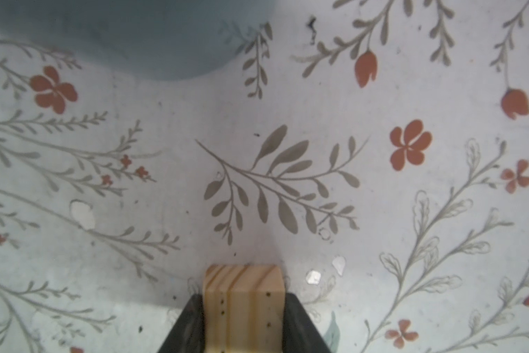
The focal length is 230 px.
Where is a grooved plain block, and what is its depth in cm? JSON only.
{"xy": [243, 291], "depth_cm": 8.2}
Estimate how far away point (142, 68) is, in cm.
7.9
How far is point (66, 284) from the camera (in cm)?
9.7
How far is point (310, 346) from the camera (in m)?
0.07
